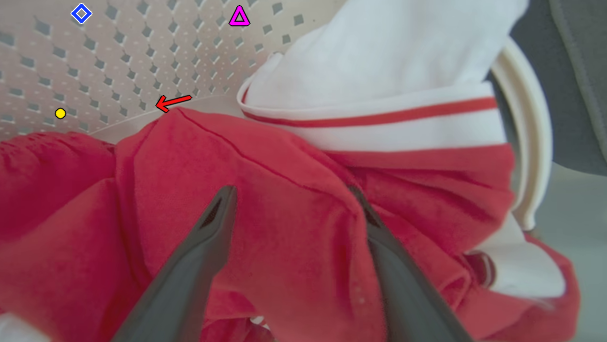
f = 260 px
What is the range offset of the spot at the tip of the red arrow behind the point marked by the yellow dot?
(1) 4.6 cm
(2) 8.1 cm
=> (1) 4.6 cm
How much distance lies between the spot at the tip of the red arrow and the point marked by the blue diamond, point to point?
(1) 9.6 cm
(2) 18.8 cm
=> (1) 9.6 cm
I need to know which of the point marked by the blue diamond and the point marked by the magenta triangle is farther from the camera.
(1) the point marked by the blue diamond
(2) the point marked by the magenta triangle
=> (2) the point marked by the magenta triangle
